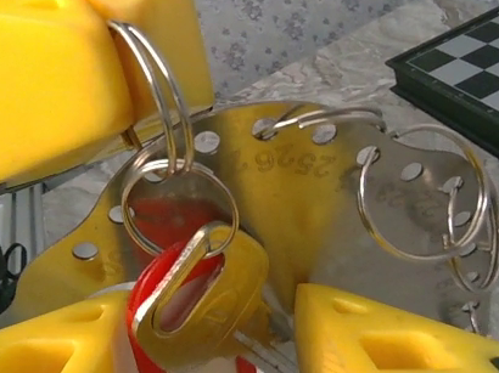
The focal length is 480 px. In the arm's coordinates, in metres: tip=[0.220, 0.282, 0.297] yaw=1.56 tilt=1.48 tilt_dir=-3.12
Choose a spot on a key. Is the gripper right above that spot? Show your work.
Key: pixel (223, 311)
Spot straight below the gripper: (217, 310)
Gap right in the image ≈ 0.002 m
Gap up in the image ≈ -0.004 m
Image right, in the arm's axes = (cos(yaw), sin(yaw)) = (cos(1.56), sin(1.56)) = (0.011, 1.000)
Image up, in the arm's axes = (-sin(yaw), cos(yaw)) = (-1.000, 0.011)
Move = gap right × image right + gap up × image up = 0.002 × (0.011, 1.000) + (-0.004) × (-1.000, 0.011) = (0.004, 0.002) m
Goal = tip + move = (0.220, 0.282) + (0.004, 0.002) = (0.224, 0.284) m
Length of the move = √(0.004² + 0.002²) = 0.004 m
Lined up (within 0.02 m)? 0.004 < 0.02, so yes
